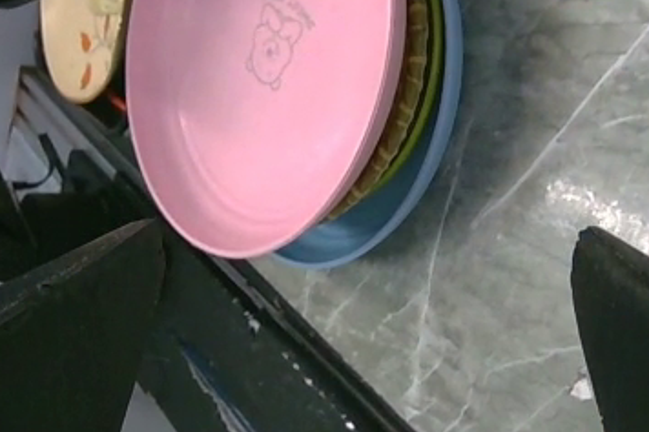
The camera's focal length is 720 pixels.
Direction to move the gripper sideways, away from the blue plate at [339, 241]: right.
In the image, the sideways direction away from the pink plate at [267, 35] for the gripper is right.
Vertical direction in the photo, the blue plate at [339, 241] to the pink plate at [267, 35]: up.
